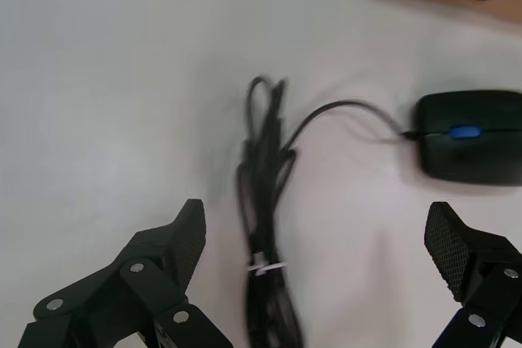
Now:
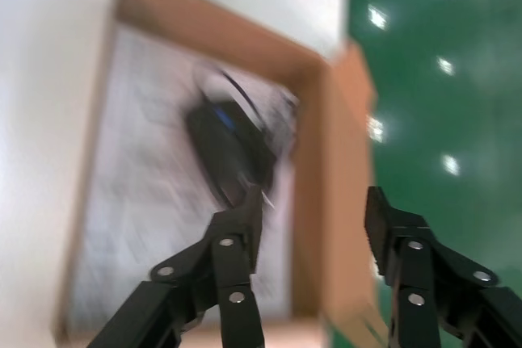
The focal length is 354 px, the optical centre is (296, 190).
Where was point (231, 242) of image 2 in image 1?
on the gripper
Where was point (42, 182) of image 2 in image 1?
out of view
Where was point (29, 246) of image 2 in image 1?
out of view
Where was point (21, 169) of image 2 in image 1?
out of view
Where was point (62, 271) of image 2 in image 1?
out of view
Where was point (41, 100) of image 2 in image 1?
out of view
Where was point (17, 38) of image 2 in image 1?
out of view
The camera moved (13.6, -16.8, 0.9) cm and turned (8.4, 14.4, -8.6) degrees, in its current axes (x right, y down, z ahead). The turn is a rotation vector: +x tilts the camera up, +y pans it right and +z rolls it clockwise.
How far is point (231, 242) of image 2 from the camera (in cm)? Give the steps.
Match in image 1: it moves with the camera, so can't triangulate
Estimated depth ≈ 11.8 cm
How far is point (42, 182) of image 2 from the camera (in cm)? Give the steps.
Match in image 1: out of view, so can't triangulate
Estimated depth ≈ 23.0 cm
